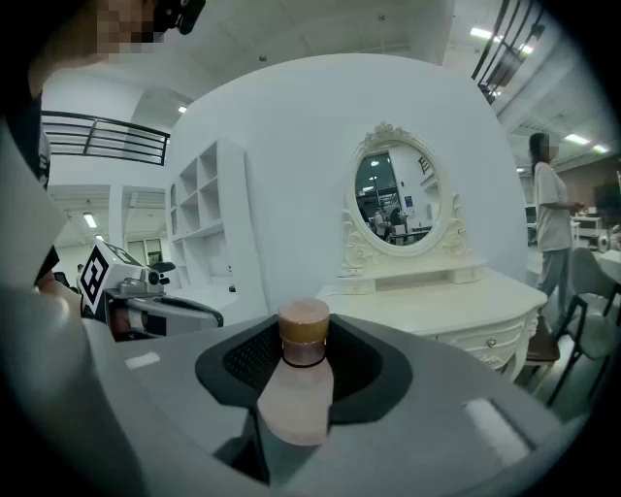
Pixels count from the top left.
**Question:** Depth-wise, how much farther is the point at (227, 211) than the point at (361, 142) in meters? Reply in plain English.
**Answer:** The depth gap between the point at (361, 142) and the farther point at (227, 211) is 0.206 metres.

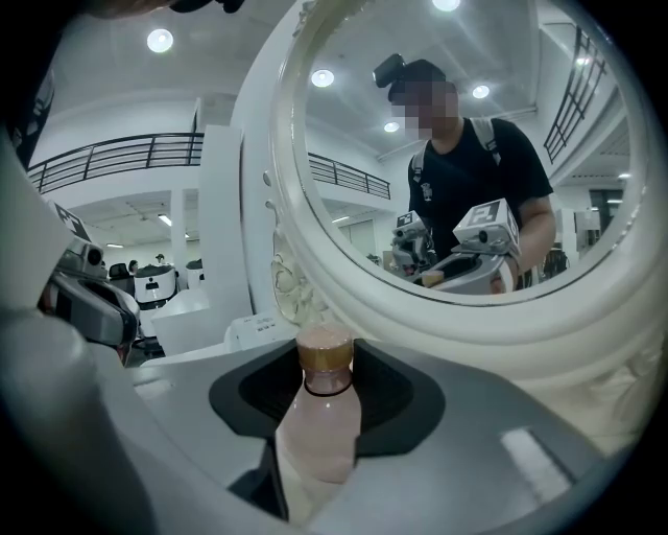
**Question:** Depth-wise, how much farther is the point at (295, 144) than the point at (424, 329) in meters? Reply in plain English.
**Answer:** The depth gap between the point at (424, 329) and the farther point at (295, 144) is 0.155 metres.

